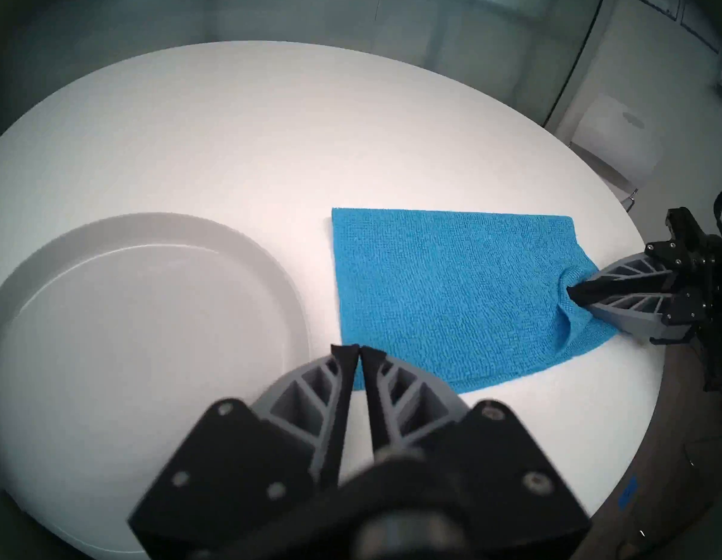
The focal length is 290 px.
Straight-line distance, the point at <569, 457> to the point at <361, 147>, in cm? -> 31.2 cm
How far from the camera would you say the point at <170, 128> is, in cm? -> 27.1 cm
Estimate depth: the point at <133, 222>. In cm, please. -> 15.8 cm
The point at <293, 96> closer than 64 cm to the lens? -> Yep
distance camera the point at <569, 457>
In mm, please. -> 136 mm
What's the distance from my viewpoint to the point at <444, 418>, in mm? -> 73 mm
